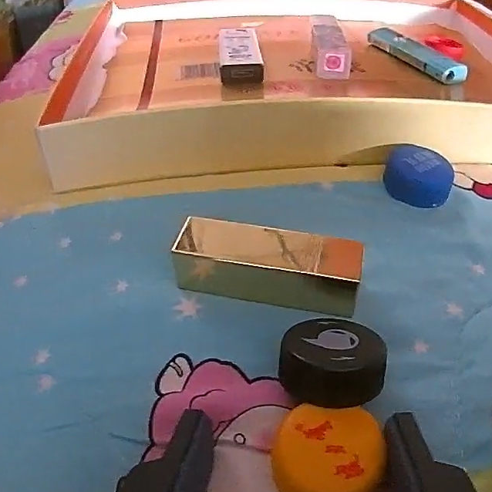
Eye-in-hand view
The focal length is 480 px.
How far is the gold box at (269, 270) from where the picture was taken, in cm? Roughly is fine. 15
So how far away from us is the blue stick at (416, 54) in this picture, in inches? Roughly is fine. 11
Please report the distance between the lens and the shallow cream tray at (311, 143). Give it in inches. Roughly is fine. 8
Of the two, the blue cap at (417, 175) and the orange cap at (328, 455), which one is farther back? blue cap
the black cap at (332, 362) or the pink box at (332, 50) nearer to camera black cap
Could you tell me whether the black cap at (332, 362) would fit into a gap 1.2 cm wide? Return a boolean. false
